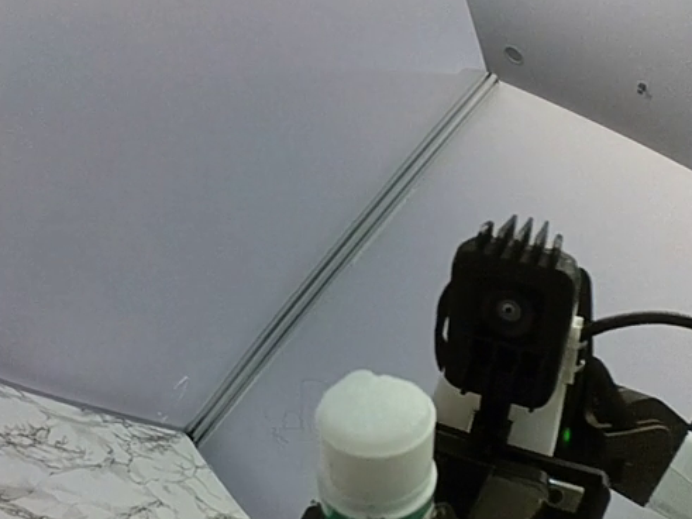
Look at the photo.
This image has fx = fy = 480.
Camera directions only: what left/right, up/down and forward/back move takes the white cap near <374, 418> to the green glue stick near <377, 474>? (Unit: centimeters) -> right: 0.0; down: 0.8; back: 0.3
With fingers that open to 3 cm, is the white cap near <374, 418> too wide for the gripper to close around it? -> No.
